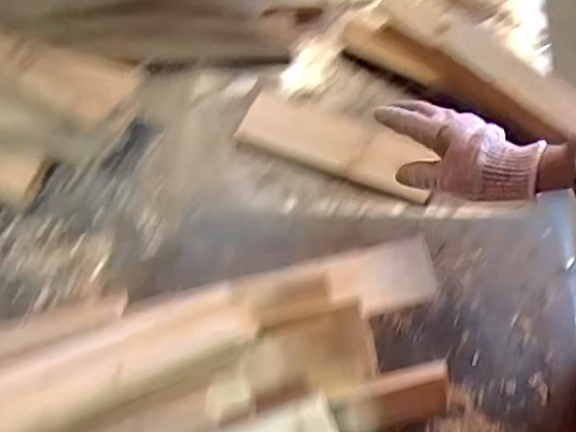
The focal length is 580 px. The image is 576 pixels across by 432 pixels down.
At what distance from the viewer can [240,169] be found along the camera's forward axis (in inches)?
31.10

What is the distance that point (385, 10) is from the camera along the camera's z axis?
33.84 inches

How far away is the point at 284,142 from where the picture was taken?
797mm

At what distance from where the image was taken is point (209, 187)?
779 millimetres

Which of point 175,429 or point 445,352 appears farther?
point 445,352

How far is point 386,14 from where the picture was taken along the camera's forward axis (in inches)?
33.82

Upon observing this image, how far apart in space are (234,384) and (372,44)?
550 mm

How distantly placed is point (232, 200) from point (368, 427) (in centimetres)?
33.8

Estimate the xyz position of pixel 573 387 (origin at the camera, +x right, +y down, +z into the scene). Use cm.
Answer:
(31.9, 19.1, 61.1)

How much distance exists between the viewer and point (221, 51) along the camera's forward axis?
875 millimetres

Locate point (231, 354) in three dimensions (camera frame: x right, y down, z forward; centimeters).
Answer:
(-5.2, 13.0, 54.7)

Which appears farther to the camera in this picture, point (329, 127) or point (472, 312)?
point (329, 127)

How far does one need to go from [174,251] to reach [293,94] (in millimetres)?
281

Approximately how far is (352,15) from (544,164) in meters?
0.475

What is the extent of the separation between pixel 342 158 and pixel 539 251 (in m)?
0.280

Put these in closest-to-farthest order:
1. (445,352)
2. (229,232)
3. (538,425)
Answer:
(538,425) < (445,352) < (229,232)

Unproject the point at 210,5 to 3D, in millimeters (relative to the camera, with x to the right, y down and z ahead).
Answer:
(-111, -308, 887)

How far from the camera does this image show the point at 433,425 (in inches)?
24.37

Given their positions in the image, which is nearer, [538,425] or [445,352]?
[538,425]

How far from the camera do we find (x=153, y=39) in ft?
2.874

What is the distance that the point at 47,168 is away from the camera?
81.9 centimetres

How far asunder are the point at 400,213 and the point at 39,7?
59.4cm

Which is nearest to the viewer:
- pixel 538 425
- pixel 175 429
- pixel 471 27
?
pixel 175 429
